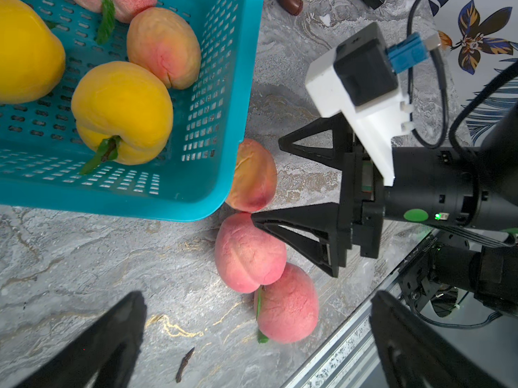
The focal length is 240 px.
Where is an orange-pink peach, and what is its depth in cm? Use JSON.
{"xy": [250, 255], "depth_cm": 22.1}
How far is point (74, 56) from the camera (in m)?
0.231
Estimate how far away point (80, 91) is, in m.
0.173
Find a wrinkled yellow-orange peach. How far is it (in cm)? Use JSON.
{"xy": [255, 180], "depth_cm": 23.1}
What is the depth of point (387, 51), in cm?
13.5
